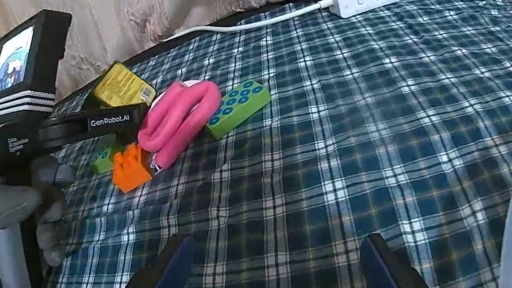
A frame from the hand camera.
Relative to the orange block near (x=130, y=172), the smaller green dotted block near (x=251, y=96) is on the right in the image.
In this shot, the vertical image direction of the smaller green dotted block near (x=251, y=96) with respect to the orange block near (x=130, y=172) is up.
